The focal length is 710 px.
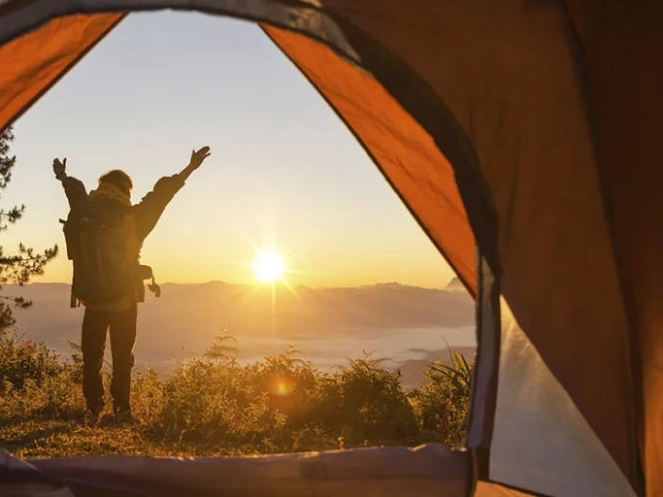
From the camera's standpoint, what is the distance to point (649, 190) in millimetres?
2468

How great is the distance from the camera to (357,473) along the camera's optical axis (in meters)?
2.46

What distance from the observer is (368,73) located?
2.62 metres

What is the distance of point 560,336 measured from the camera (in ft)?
8.17

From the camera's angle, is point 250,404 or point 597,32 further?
point 250,404

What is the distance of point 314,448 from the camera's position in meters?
5.03

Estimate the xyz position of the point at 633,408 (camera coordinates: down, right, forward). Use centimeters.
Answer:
(54, 101, 247)

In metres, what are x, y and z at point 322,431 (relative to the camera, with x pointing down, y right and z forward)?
(1.47, -0.07, 5.70)

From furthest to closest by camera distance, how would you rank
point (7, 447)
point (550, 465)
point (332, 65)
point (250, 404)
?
point (250, 404) > point (7, 447) > point (332, 65) > point (550, 465)

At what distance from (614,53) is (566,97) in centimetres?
21

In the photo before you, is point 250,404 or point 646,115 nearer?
point 646,115

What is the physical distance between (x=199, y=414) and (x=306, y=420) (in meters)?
1.07

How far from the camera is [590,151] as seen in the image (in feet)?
8.36

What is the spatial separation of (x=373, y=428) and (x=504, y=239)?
3710 mm

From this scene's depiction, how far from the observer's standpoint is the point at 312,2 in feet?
8.47

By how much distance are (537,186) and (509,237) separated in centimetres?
20

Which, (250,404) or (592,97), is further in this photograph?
(250,404)

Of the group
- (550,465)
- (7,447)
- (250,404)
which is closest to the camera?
(550,465)

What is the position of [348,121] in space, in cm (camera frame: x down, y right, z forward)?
(-67, 8, 376)

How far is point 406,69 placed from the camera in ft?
8.50

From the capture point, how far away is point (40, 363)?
8073 millimetres

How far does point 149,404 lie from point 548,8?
443 centimetres

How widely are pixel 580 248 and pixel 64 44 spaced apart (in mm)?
2628
